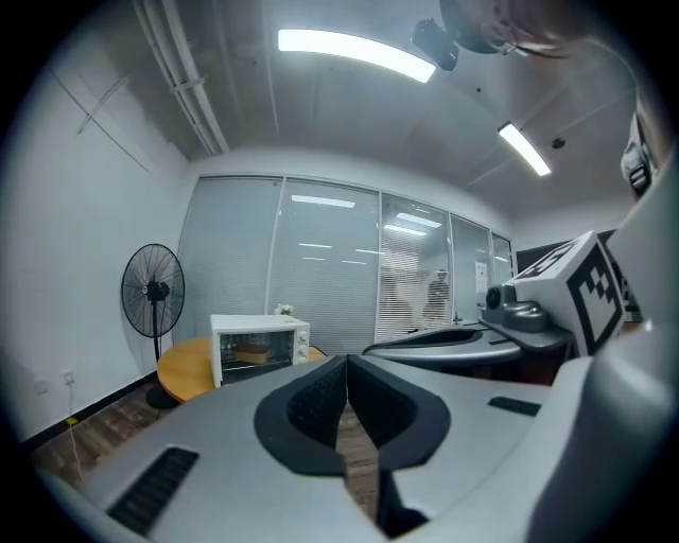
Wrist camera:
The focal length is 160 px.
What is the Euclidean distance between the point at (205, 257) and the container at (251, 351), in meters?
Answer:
about 1.272m
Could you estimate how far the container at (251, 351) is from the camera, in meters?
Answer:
about 0.626m
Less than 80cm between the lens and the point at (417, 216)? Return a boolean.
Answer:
false
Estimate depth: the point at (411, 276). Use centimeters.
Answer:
about 167.5cm
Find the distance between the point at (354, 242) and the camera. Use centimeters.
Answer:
about 159.2cm
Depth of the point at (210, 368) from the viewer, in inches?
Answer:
about 23.4in
